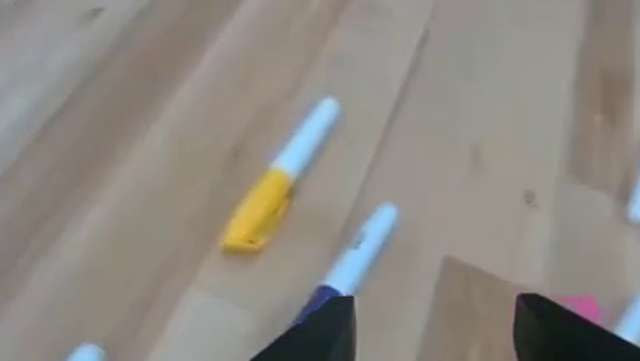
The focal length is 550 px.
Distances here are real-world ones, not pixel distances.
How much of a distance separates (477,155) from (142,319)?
0.17 m

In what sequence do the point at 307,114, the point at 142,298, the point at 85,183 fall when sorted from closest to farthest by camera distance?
the point at 142,298 < the point at 85,183 < the point at 307,114

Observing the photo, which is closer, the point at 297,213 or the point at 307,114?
the point at 297,213

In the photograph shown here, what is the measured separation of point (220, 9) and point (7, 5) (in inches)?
3.43

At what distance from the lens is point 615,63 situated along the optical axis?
13.11 inches

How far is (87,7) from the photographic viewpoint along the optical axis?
262 mm

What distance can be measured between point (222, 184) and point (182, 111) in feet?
0.13

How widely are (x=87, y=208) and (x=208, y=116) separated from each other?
0.06m

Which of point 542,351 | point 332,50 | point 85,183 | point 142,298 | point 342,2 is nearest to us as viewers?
point 542,351

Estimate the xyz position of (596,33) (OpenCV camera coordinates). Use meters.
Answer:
(0.180, -0.096, 0.346)

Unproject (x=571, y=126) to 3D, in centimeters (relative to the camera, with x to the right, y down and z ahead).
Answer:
(13.8, -3.0, 29.1)

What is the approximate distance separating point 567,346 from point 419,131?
7.64 inches

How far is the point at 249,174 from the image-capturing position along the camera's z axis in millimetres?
232

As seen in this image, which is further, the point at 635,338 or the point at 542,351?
the point at 635,338

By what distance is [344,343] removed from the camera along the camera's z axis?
86mm

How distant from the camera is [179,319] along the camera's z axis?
193 millimetres

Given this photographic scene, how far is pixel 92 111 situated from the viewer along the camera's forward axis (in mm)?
233

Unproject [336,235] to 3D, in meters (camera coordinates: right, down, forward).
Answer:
(0.007, 0.023, 0.224)

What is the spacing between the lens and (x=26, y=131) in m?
0.22

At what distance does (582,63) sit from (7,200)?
30.3 centimetres

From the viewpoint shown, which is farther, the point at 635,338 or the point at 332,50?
the point at 332,50

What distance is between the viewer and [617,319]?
0.751ft

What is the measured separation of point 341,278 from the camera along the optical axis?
0.666 ft
